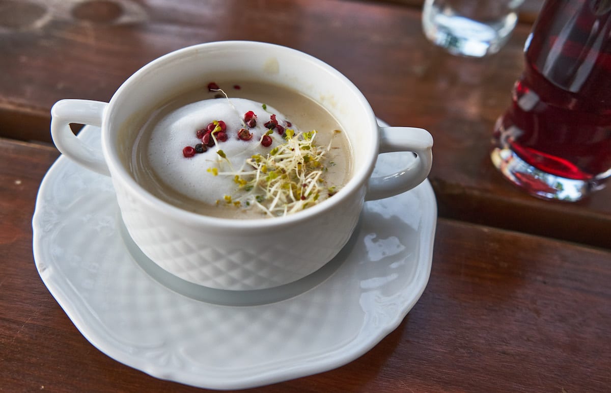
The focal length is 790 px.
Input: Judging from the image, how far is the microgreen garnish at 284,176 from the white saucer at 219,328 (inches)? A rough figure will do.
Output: The distance is about 3 inches.
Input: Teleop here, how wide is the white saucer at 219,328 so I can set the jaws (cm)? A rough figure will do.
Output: 15 centimeters
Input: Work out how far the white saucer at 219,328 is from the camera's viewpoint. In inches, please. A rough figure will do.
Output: I'd estimate 12 inches.
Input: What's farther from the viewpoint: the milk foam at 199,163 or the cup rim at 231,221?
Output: The milk foam is further.
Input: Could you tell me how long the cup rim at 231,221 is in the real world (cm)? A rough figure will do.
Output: Roughly 10 centimeters at its longest.
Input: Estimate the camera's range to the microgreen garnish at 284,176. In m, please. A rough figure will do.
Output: 0.32 meters, roughly.
